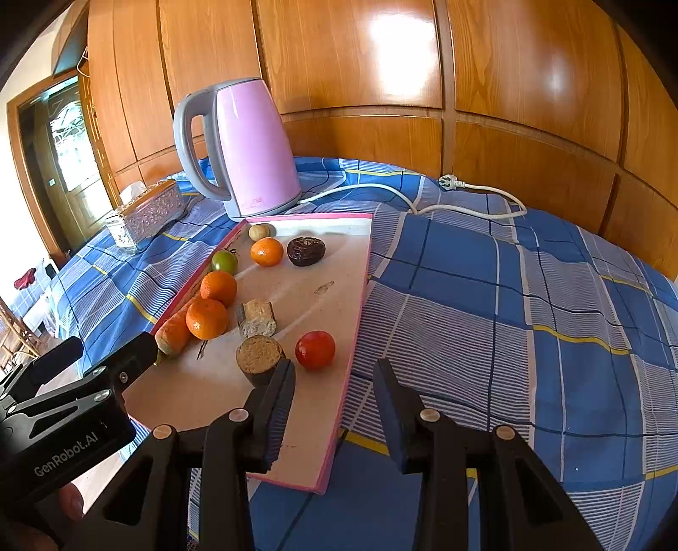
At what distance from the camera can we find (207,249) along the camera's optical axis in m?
0.366

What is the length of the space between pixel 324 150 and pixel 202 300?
441 millimetres

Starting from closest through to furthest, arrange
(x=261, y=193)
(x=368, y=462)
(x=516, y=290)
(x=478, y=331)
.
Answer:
(x=368, y=462)
(x=478, y=331)
(x=516, y=290)
(x=261, y=193)

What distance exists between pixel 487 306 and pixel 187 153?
1.371 ft

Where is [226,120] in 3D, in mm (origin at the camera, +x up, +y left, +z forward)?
(256, 155, 294)

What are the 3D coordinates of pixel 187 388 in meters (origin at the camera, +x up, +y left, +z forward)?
(-0.079, 0.125, 0.189)

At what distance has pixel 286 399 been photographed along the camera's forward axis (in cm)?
9.6

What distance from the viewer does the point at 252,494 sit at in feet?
0.420

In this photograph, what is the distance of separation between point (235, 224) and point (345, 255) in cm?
23.3

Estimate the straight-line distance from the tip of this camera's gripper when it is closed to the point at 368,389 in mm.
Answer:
67

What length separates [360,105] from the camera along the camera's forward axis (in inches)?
16.17

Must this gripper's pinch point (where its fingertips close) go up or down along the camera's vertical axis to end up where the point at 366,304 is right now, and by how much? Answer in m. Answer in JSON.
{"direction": "up", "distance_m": 0.029}

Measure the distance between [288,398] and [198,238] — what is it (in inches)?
15.83

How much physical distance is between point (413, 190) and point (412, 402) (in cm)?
43.3

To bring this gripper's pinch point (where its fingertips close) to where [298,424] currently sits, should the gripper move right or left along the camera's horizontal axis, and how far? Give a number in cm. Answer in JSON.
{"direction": "left", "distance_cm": 2.5}

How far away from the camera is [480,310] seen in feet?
0.759

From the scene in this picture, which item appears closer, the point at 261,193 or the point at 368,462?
the point at 368,462

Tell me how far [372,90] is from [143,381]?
56.8 cm

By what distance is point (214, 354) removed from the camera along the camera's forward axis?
215mm

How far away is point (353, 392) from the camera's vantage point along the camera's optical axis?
0.595 ft

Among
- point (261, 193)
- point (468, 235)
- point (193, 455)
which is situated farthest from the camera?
point (261, 193)

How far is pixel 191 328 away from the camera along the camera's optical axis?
20.9 centimetres

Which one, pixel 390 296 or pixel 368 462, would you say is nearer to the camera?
pixel 368 462

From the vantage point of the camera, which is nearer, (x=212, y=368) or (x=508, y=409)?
(x=508, y=409)

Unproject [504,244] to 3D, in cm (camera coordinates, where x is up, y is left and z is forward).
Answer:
(7.0, -23.5, 29.7)

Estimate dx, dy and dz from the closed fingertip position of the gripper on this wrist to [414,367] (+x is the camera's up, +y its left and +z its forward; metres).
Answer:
(-0.019, -0.062, 0.061)

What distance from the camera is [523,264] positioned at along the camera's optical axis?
0.886 feet
